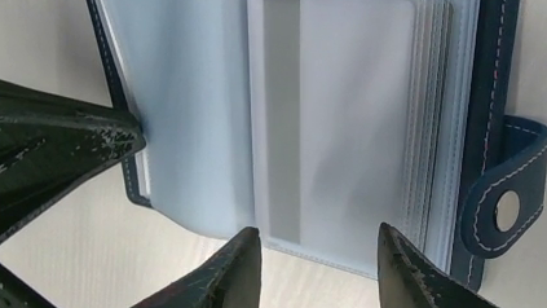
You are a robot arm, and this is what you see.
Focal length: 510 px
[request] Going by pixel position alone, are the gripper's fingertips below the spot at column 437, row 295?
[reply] no
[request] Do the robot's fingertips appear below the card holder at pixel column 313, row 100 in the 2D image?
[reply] yes
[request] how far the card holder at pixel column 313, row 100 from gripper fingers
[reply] 1.8 inches
